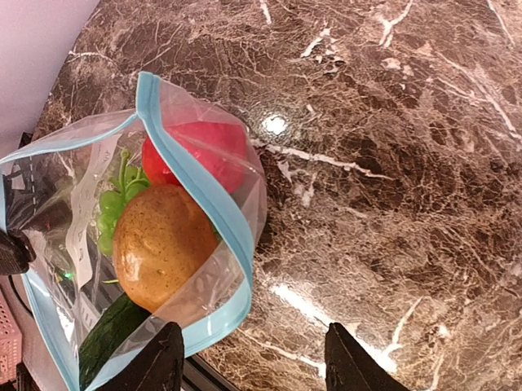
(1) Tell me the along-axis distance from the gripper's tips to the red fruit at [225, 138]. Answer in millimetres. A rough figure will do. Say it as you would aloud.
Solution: One hundred five millimetres.
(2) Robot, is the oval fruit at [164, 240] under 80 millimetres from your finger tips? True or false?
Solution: True.
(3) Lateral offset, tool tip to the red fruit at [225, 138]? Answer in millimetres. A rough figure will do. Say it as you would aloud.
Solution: Left by eighteen millimetres.
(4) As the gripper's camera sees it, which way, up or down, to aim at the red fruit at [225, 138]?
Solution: Up.
